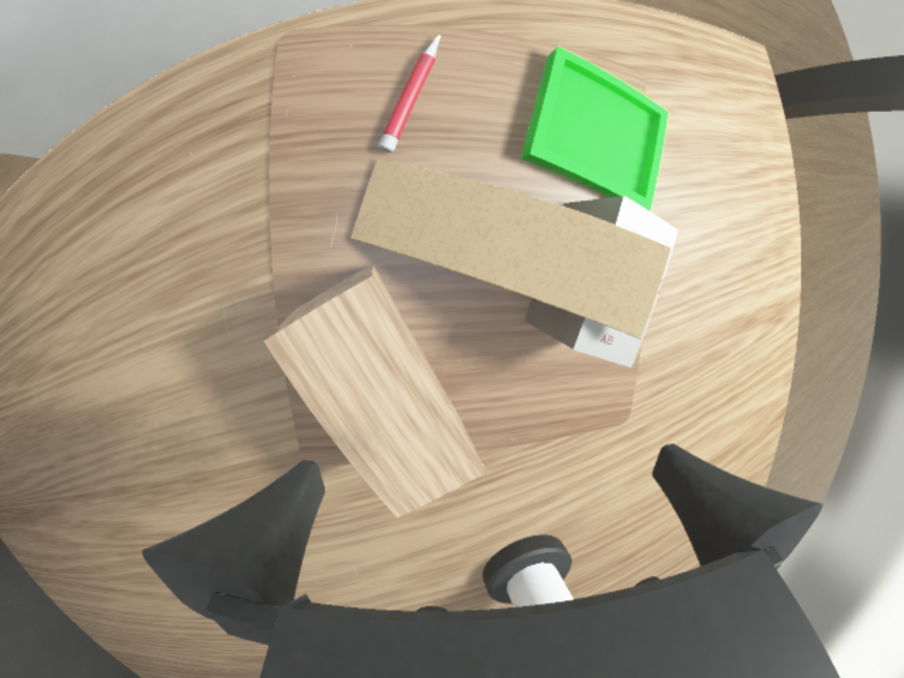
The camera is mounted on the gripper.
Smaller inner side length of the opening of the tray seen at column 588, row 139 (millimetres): 72
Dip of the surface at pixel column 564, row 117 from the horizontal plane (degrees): 0
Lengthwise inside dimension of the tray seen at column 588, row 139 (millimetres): 86
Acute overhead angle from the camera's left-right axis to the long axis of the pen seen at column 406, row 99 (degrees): 69
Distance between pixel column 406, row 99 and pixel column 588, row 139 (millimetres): 123
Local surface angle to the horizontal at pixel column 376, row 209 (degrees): 29
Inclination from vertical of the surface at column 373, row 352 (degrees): 90
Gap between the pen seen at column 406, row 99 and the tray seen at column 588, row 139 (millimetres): 71
